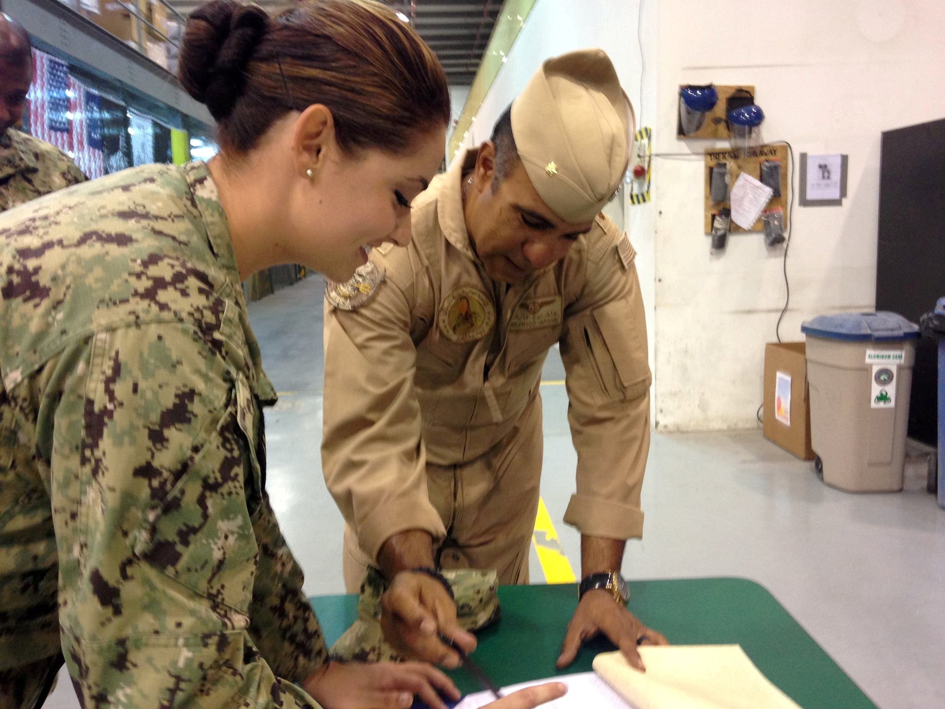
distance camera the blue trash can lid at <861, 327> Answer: It's 3.74 meters away.
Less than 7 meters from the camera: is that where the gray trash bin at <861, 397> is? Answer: yes
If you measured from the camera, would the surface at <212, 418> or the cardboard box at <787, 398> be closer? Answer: That would be the surface at <212, 418>.
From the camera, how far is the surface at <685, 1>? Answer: That's 4.26 meters.
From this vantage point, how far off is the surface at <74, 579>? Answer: About 1.51 meters from the camera.
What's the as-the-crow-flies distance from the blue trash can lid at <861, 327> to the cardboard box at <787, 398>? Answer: I'd say 0.55 meters.
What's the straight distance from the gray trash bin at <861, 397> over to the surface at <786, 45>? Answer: Roughly 1.71 meters in a straight line.
